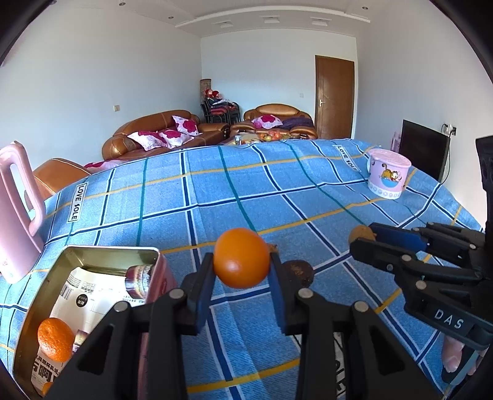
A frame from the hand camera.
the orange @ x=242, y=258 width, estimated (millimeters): 32
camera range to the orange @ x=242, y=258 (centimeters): 10
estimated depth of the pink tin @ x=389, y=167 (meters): 0.27
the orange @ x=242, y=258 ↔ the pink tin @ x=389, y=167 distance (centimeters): 35
